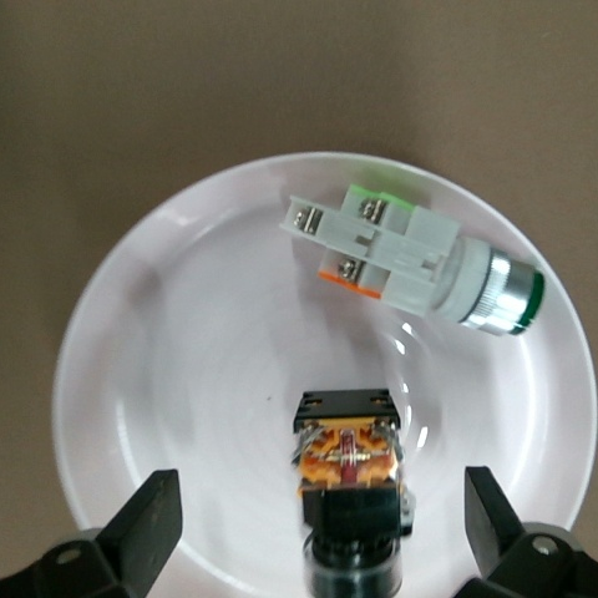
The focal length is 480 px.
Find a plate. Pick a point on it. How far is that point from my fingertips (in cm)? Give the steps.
Where the fingertips would meet: at (322, 476), depth ≈ 16.4 cm
Plate: at (206, 323), depth ≈ 17.4 cm
Ahead = object depth − fingertip depth = 17.4 − 16.4 = 1.0 cm
Right of the fingertips ≈ -4.3 cm
Down from the fingertips ≈ -5.2 cm
Total distance = √(ahead² + right² + down²) = √(1.0² + (-4.3)² + (-5.2)²) = 6.8 cm
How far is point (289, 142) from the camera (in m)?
0.170
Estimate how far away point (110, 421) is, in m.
0.173
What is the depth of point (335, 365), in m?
0.178
